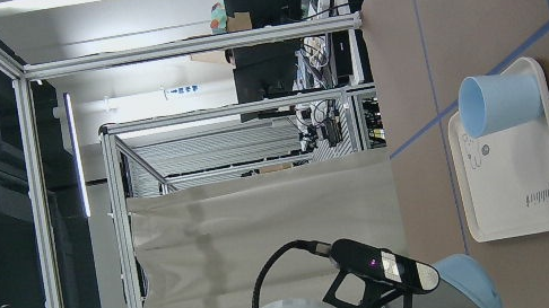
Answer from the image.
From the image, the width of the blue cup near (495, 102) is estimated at 0.065 m.
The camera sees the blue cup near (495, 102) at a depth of 0.616 m.
